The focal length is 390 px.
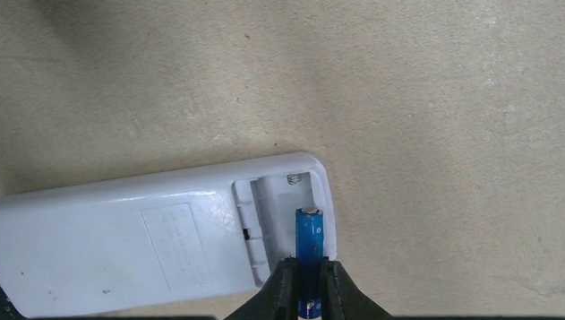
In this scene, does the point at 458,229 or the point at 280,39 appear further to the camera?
the point at 458,229

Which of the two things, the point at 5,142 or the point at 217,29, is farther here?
the point at 5,142

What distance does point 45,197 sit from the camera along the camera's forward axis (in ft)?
0.490

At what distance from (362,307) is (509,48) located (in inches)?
4.26

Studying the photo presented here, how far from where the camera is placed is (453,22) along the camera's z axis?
0.132 meters

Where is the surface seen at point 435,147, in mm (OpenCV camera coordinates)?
(60, -5, 149)

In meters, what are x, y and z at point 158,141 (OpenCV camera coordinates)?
(-0.047, -0.007, 0.154)

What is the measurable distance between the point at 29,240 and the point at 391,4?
157mm

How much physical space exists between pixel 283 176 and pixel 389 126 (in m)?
0.045

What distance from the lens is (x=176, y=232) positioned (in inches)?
5.85

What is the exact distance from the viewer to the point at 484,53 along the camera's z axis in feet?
0.443

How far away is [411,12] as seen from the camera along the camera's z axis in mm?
132

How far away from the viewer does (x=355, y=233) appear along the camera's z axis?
0.166m

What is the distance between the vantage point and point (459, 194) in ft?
0.511

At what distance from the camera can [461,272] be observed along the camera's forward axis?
0.170 meters

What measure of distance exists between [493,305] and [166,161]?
0.165 meters

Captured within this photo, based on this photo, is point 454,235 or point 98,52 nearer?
point 98,52

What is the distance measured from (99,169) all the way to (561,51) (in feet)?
0.590

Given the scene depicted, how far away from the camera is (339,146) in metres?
0.151

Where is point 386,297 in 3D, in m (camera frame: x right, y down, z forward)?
(0.049, 0.065, 0.178)

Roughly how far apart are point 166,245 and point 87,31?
3.14 inches
